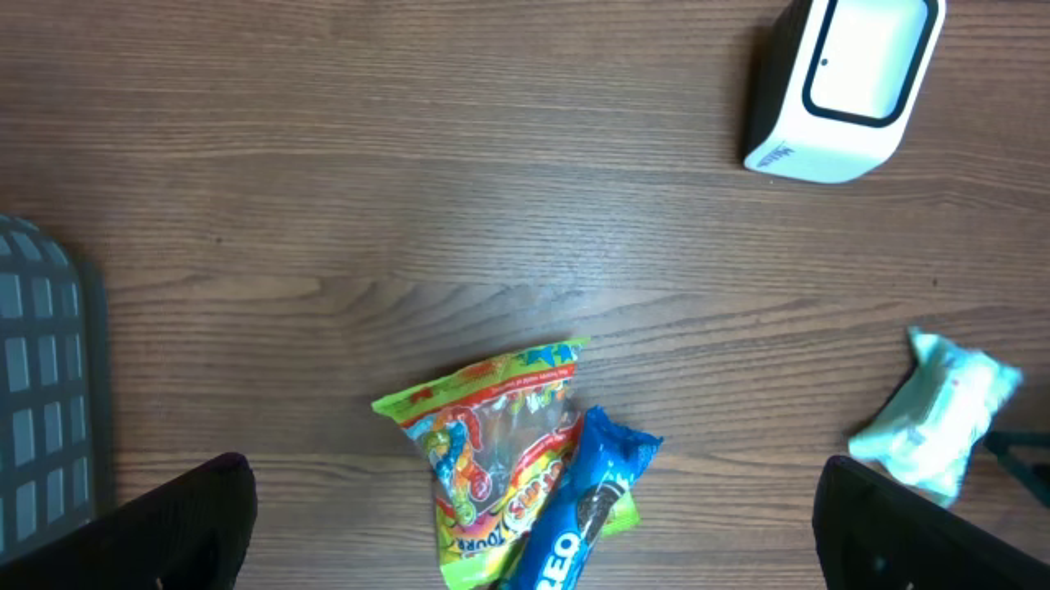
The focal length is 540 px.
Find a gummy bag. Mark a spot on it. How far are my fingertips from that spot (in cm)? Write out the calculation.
Where the fingertips would meet: at (522, 485), depth ≈ 9.5 cm
Gummy bag: at (489, 420), depth ≈ 32.9 cm
Ahead = object depth − fingertip depth = 32.9 − 9.5 = 23.4 cm
Right of the fingertips ≈ -2.3 cm
Down from the fingertips ≈ 4.2 cm
Total distance = √(ahead² + right² + down²) = √(23.4² + (-2.3)² + 4.2²) = 23.9 cm
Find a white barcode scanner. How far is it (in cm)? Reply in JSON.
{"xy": [850, 46], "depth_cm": 33.9}
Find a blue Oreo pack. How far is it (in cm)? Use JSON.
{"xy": [617, 449], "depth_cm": 34.2}
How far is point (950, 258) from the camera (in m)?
0.428
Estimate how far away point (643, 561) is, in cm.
39.4
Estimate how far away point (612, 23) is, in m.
0.403
